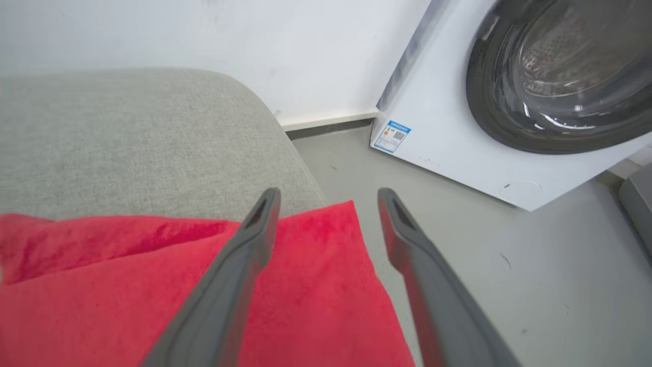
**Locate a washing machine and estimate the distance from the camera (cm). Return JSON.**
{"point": [458, 127], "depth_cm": 70.7}

